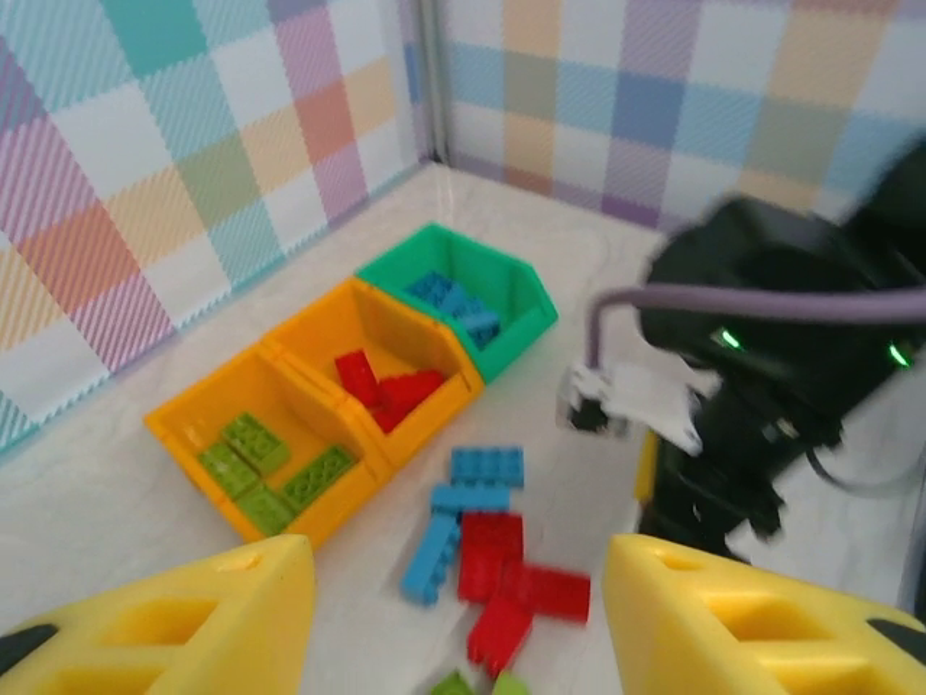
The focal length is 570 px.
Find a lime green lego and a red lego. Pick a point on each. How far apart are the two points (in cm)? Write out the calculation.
Lime green lego: pixel (249, 437), depth: about 52.2 cm
Red lego: pixel (502, 626), depth: about 38.7 cm
Difference across the image: about 24.7 cm
Depth difference = 52.2 - 38.7 = 13.5 cm
Straight-line distance = sqrt(difference across the image^2 + depth difference^2) = sqrt(24.7^2 + 13.5^2) = 28.1 cm
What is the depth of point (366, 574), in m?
0.451
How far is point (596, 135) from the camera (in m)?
0.791
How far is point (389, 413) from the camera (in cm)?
52.9
